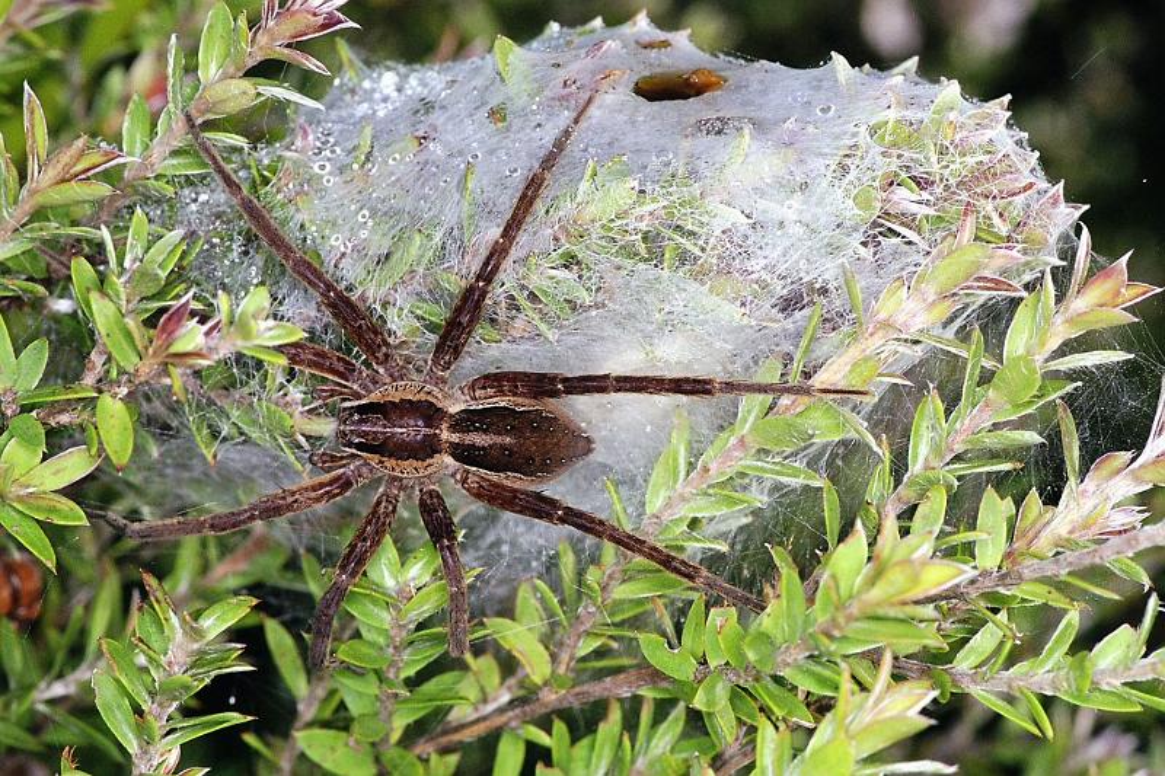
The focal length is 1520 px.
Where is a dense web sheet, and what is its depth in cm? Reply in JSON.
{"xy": [632, 222], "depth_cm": 10.2}
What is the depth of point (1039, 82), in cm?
14.3
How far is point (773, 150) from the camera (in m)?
0.105
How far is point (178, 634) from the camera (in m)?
0.088
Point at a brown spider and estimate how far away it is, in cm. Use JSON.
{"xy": [446, 425], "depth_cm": 11.9}
